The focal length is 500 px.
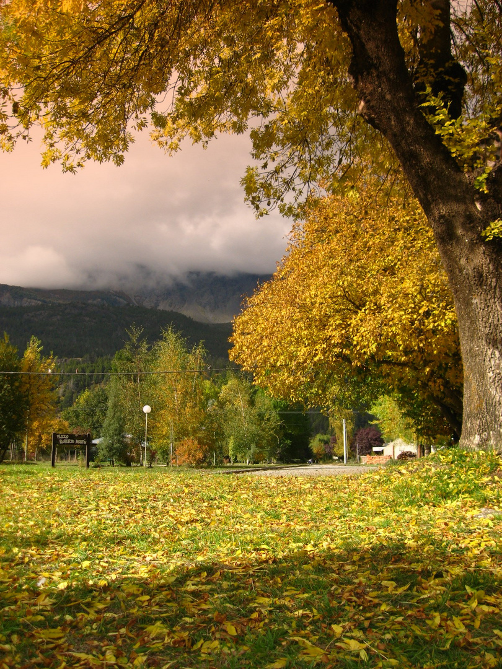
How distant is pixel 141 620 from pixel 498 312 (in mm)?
5905

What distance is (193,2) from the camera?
778 cm

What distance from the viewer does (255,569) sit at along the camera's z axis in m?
4.13

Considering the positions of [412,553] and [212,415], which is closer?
[412,553]

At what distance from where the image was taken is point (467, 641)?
9.17 feet

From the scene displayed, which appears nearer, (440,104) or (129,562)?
(129,562)

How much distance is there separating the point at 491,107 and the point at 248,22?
400 centimetres

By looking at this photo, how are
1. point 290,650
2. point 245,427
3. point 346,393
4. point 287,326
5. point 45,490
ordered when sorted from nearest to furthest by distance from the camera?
point 290,650 < point 45,490 < point 287,326 < point 346,393 < point 245,427

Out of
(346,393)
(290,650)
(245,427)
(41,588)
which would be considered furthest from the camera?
(245,427)

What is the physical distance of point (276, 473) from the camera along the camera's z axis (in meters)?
18.2

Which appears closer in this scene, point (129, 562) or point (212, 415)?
point (129, 562)

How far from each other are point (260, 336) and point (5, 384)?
16.7 metres

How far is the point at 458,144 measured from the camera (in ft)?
21.4

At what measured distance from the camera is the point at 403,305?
11.5m

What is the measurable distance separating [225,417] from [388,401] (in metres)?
12.1

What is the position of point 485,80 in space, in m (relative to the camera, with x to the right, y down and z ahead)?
(4.24, -4.58, 9.08)

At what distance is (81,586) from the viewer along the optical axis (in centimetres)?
381

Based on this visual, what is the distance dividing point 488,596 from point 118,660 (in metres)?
2.39

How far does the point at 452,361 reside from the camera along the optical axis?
12938 millimetres

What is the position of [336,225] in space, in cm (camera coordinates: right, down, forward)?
(263, -338, 1552)

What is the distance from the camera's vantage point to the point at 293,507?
23.6 ft

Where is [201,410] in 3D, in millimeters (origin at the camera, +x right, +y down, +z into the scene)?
(-2354, 3582, 23719)

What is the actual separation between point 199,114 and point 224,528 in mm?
6812
